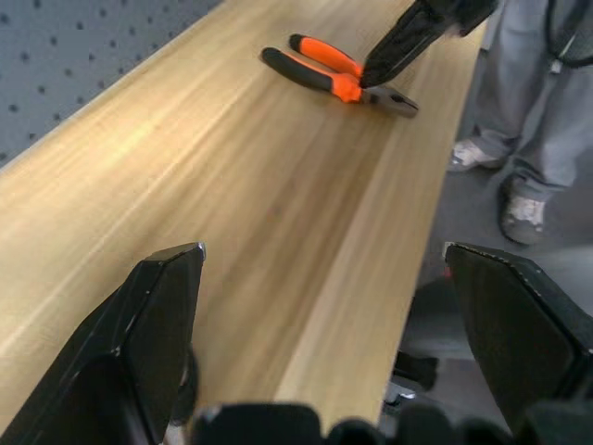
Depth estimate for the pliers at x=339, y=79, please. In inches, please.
13.0 inches
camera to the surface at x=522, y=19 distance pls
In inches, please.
34.2 inches
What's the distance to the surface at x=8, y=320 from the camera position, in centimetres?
20.1 centimetres
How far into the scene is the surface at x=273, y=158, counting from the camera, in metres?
0.290 metres
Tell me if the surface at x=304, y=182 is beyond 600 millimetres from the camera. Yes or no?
no
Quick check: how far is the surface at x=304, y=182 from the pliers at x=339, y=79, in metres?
0.115 metres
